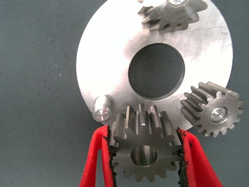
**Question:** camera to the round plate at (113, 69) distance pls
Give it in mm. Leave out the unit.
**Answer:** 133

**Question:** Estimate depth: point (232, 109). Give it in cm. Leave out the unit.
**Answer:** 12.1

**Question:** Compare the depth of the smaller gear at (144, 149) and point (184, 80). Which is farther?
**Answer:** point (184, 80)

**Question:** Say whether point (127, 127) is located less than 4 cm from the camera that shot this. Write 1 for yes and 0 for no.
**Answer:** 0

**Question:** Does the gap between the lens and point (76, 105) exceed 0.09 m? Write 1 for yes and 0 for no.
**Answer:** 1

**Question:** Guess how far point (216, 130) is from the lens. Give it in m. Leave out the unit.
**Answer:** 0.126

